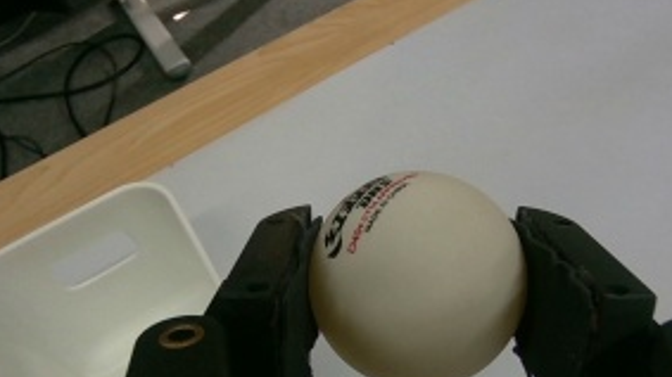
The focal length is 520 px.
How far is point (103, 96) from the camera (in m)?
1.399
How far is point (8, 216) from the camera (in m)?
0.389
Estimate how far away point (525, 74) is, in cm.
38.7
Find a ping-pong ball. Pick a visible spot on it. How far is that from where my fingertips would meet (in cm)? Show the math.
Where the fingertips would meet: at (409, 266), depth ≈ 11.4 cm
Ping-pong ball: at (426, 326), depth ≈ 8.3 cm
Forward = object depth - fingertip depth = 8.3 - 11.4 = -3.1 cm
Right of the fingertips ≈ 0.0 cm
Down from the fingertips ≈ 0.8 cm
Straight-line distance = √(forward² + right² + down²) = √((-3.1)² + 0.0² + 0.8²) = 3.2 cm
